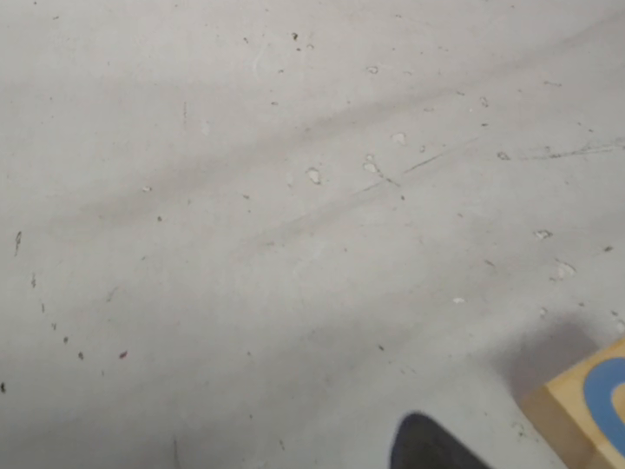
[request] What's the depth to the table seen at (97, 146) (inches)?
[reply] 7.4 inches
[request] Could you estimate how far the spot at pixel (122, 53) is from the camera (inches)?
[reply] 8.3 inches
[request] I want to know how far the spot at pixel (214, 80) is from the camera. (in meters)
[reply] 0.214 meters
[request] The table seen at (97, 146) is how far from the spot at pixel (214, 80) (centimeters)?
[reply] 5.1 centimeters
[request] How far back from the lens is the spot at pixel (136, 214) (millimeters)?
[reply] 181 millimeters
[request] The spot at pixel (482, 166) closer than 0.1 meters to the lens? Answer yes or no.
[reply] No
